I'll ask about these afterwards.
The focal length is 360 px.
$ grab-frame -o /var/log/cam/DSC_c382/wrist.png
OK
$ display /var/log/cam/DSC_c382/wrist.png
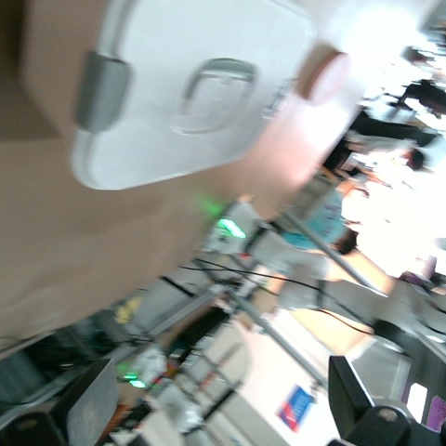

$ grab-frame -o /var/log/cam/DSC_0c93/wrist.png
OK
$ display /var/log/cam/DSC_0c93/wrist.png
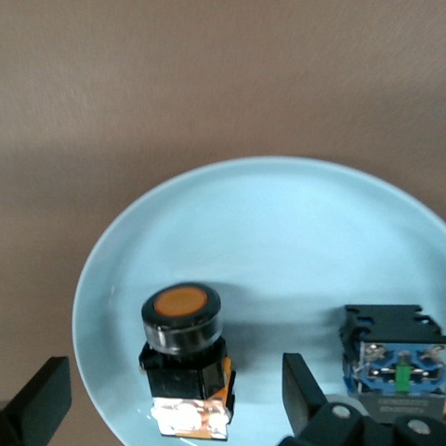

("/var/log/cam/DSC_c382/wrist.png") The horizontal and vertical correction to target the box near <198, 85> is 4.0 cm to the left and 19.0 cm up.
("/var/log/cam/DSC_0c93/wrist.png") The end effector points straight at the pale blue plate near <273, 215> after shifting 4.1 cm to the right and 6.8 cm up.
